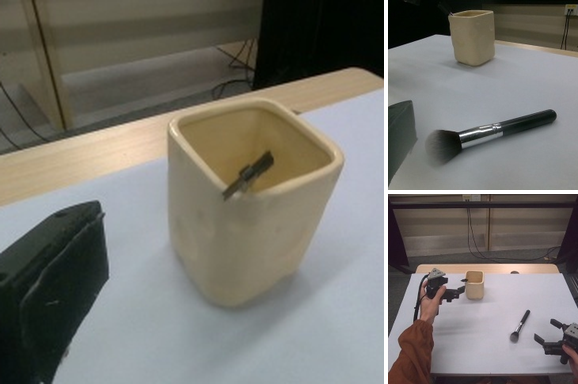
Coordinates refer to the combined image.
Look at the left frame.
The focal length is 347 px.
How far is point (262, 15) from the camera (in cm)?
122.7
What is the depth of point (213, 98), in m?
1.835
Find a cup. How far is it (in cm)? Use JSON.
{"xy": [250, 199], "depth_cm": 15.9}
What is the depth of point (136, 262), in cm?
25.1
